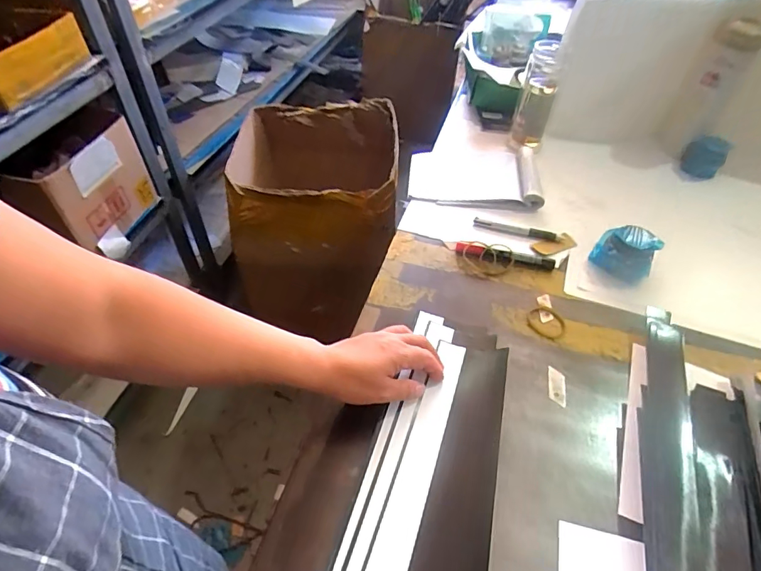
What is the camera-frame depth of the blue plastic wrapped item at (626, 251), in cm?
65.2
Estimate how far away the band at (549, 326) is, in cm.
60.8
